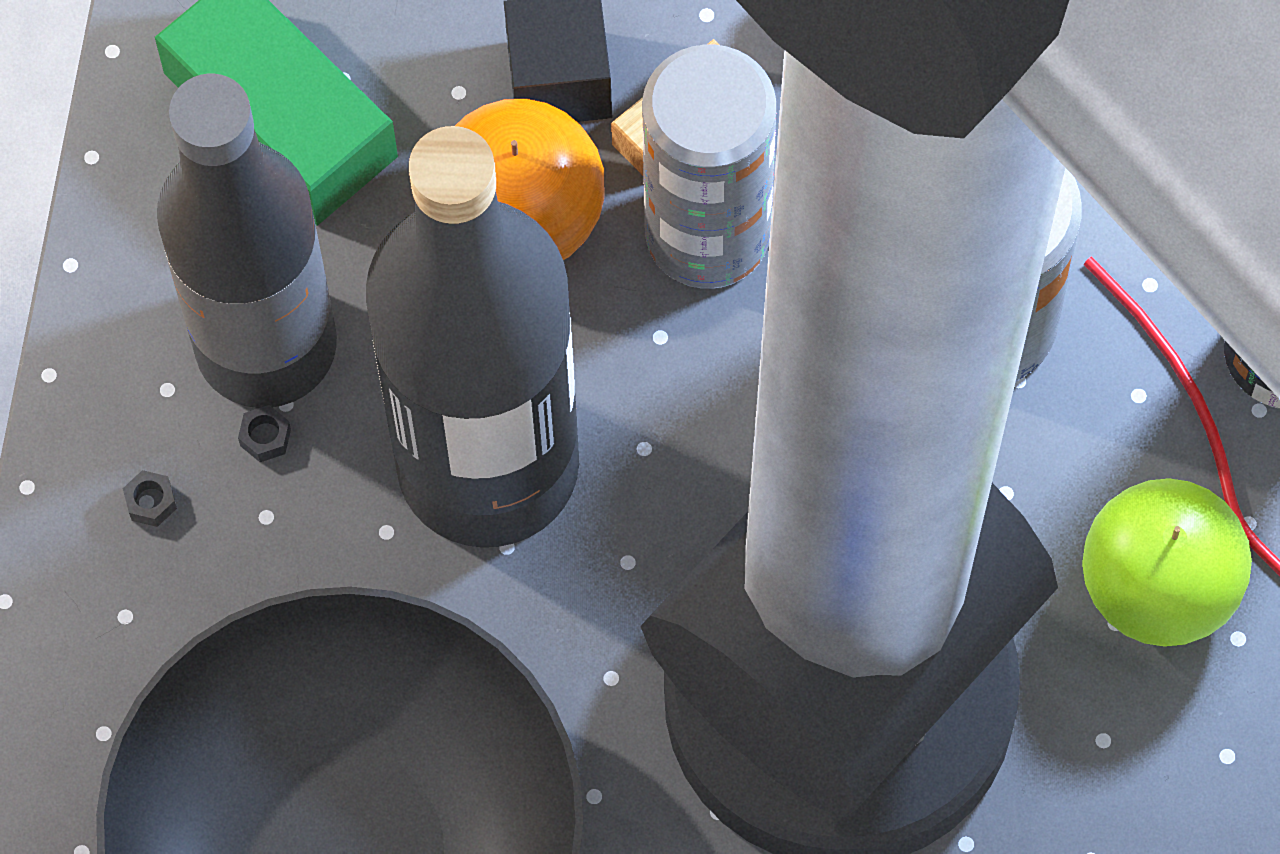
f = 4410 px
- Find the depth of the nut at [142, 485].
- ~1.82 meters
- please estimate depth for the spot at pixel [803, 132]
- ~1.21 meters
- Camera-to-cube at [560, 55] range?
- ~1.85 meters
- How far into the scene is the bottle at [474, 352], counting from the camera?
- ~1.63 meters
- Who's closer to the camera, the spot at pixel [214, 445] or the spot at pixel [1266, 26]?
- the spot at pixel [1266, 26]
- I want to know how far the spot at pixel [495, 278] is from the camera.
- ~1.61 meters
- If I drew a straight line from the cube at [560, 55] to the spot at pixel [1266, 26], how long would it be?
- ~0.82 meters
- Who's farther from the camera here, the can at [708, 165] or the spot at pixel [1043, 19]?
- the can at [708, 165]
